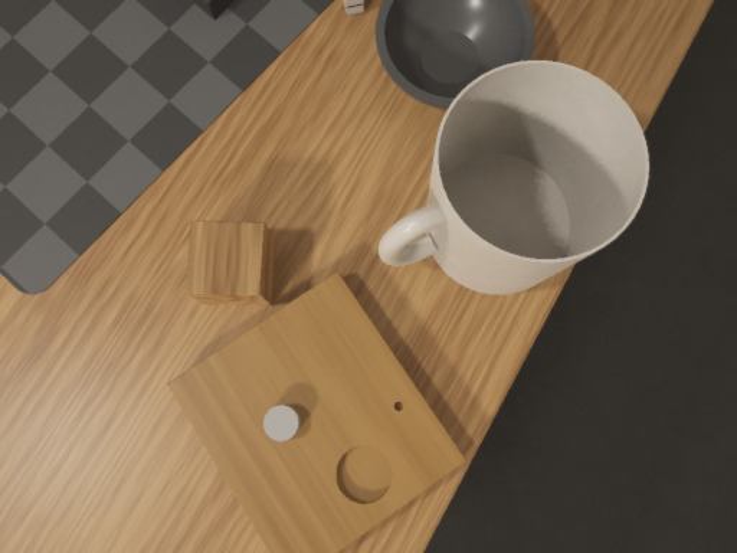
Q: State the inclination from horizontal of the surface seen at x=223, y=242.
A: 0 degrees
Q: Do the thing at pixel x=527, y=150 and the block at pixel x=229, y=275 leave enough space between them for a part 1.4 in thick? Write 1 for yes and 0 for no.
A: 1
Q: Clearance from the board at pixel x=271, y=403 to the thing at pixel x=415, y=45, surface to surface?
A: 3.8 in
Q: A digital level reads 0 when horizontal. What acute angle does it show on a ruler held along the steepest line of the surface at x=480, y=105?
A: 88 degrees
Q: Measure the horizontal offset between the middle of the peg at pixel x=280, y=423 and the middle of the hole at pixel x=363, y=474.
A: 1.8 in
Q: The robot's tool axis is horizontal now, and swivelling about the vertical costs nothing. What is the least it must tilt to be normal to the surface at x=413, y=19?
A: 48 degrees
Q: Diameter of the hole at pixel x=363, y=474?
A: 1.0 in
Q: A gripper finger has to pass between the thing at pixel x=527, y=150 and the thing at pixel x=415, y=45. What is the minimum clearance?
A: 0.7 in
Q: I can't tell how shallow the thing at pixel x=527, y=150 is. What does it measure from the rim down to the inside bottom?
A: 3.5 in
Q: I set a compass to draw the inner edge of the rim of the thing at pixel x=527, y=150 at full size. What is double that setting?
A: 3.2 in
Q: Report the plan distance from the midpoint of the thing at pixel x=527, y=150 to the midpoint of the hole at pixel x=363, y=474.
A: 5.7 in
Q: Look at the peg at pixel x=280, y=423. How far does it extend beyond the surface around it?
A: 0.4 in
